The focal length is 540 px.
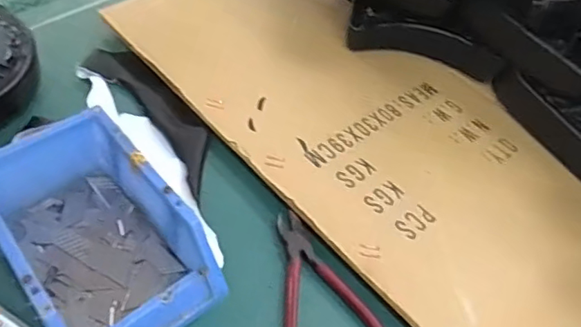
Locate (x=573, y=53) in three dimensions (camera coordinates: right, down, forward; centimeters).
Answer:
(27.5, -10.9, 54.8)

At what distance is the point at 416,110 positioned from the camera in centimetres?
58.4

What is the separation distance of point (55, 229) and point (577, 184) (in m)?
0.490

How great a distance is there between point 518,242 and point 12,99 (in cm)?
47.7

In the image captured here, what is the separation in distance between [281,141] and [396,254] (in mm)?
148

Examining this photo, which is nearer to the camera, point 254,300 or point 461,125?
point 254,300

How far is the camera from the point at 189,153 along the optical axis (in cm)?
50.9

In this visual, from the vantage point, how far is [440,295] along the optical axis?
448 millimetres

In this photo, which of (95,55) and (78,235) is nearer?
(78,235)

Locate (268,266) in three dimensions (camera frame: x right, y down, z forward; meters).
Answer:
(-0.019, 0.084, 0.452)

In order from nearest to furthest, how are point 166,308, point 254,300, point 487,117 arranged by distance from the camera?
1. point 166,308
2. point 254,300
3. point 487,117

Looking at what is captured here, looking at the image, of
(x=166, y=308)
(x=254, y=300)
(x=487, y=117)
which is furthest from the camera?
(x=487, y=117)

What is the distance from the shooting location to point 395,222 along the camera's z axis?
1.582 feet

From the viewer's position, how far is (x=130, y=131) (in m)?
0.513

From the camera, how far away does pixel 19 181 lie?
0.421 meters

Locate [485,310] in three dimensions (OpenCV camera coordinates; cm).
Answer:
(15.1, 11.4, 44.6)

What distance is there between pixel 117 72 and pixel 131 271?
9.26 inches

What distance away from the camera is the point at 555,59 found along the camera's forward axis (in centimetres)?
56.0

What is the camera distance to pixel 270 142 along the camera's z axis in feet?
1.696

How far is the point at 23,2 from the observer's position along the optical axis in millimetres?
623

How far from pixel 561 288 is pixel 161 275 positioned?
0.327 metres

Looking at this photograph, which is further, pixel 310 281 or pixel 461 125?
pixel 461 125

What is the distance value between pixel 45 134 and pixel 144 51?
18.4cm
